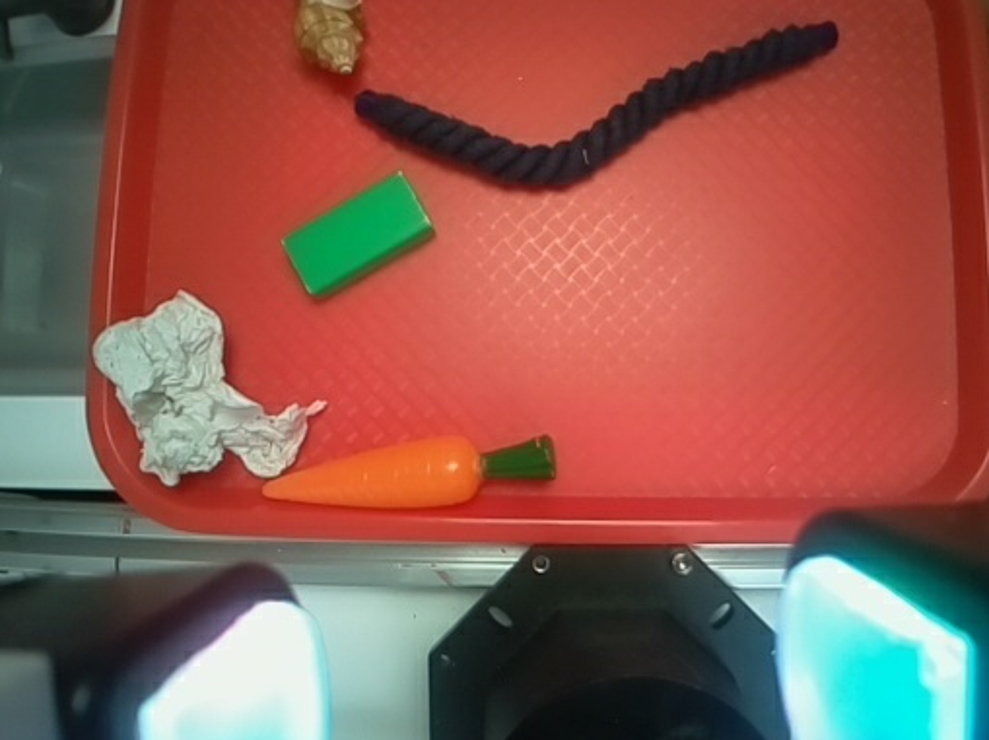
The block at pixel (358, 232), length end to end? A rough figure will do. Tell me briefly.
Roughly 0.06 metres at its longest.
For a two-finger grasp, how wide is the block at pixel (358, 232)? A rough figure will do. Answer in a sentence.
I'd estimate 0.03 metres.
